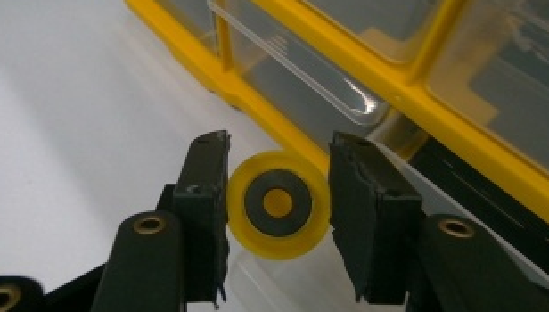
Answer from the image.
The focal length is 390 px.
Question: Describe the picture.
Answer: A black gripper holds a round yellow object with a dark ring on its face, in front of a yellow-framed case with clear compartments on a pale surface.

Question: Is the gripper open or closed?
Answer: The gripper is partly open, with its jaws on either side of a round object.

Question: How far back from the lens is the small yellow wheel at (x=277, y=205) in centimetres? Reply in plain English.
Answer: Its depth is about 8.8 cm.

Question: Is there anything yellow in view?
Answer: Yes, there is.

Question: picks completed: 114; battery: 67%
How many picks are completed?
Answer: 114 picks

